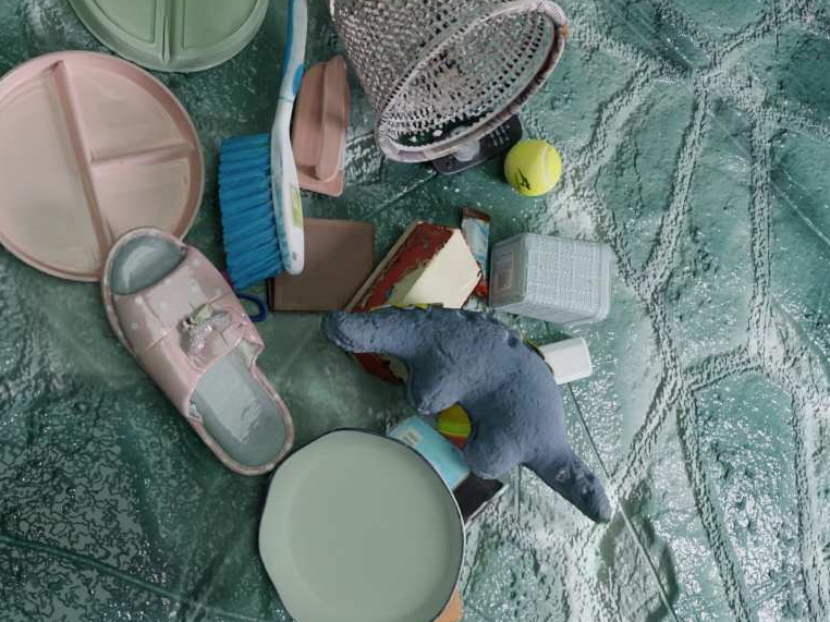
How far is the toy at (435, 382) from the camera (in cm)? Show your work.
Endpoints: (376, 308), (607, 521)
Physical size ≈ 30.8 cm
Apparent size = √((607 - 376)² + (521 - 308)²) = 314 px
Focal length ≈ 1000 px
Distance = focal length × physical size / apparent size = 1000 × 30.8 / 314 = 98.1 cm
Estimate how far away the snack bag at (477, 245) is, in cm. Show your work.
Endpoints: (478, 210), (475, 293)
Physical size ≈ 9.5 cm
Apparent size = √((478 - 475)² + (293 - 210)²) = 83 px
Distance = focal length × physical size / apparent size = 1000 × 9.5 / 83 = 114.5 cm
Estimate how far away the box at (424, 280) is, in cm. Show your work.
Endpoints: (466, 240), (355, 358)
Physical size ≈ 17.1 cm
Apparent size = √((466 - 355)² + (358 - 240)²) = 162 px
Distance = focal length × physical size / apparent size = 1000 × 17.1 / 162 = 105.6 cm
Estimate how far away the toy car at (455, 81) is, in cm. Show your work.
Endpoints: (452, 52), (452, 118)
Physical size ≈ 7.7 cm
Apparent size = 118 - 52 = 66 px
Distance = focal length × physical size / apparent size = 1000 × 7.7 / 66 = 116.7 cm
